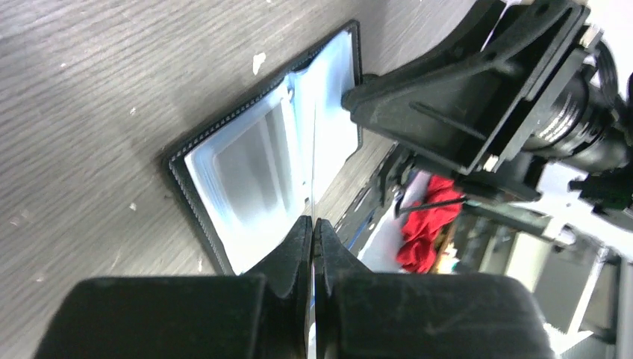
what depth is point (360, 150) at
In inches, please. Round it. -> 12
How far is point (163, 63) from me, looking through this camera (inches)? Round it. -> 4
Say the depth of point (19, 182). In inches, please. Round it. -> 3
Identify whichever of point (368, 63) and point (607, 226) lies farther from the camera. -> point (607, 226)
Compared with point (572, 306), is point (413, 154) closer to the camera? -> yes
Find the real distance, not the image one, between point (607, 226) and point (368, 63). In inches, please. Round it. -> 13
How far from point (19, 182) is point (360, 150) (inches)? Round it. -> 10
